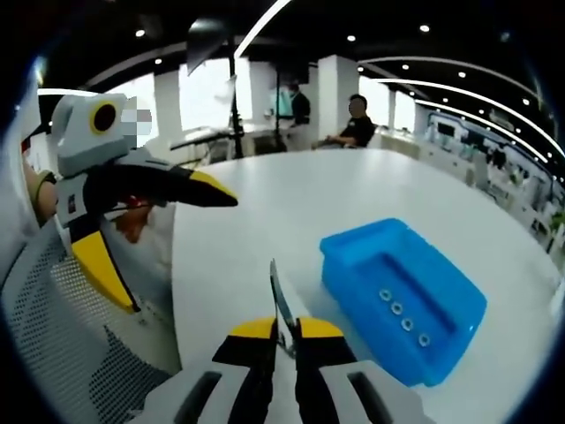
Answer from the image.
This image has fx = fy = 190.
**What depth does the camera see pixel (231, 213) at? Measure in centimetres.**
33.4 centimetres.

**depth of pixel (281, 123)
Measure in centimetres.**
199.9 centimetres.

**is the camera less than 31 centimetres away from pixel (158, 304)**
Yes.

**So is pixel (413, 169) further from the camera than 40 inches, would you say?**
No.

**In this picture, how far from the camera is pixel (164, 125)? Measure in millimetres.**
2816 millimetres.

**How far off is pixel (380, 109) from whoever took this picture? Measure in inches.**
151.9 inches.

